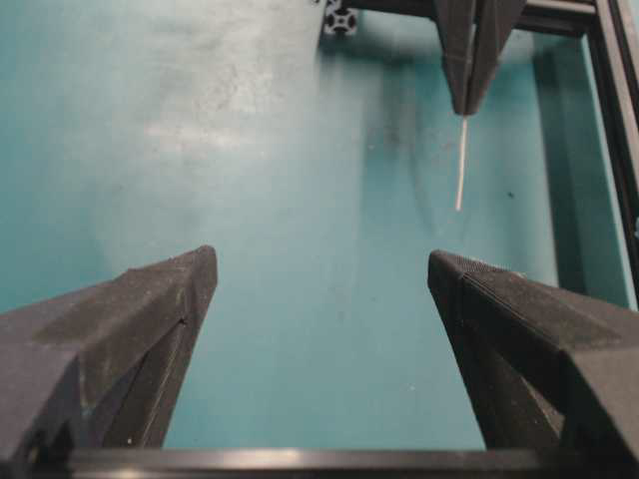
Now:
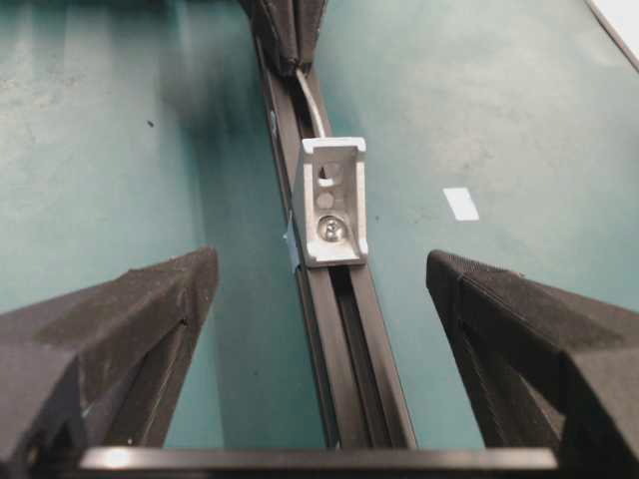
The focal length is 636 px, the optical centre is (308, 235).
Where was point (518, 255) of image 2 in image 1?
out of view
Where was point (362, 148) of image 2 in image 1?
out of view
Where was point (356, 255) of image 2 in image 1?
out of view
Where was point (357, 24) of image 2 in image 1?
out of view
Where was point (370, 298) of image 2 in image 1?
out of view
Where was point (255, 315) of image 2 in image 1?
hidden
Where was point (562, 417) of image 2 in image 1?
on the gripper
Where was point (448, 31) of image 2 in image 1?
out of view
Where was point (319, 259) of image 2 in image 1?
out of view
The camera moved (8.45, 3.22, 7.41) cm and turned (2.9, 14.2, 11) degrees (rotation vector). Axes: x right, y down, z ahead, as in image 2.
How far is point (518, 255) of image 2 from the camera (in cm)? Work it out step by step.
Same point in image 1: out of view, so can't triangulate
Depth ≈ 24.9 cm
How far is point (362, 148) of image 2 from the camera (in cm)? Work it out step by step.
Same point in image 1: out of view, so can't triangulate
Depth ≈ 18.5 cm
